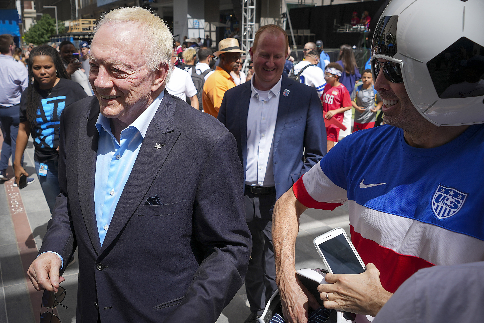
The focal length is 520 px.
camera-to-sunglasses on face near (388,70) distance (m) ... 1.55
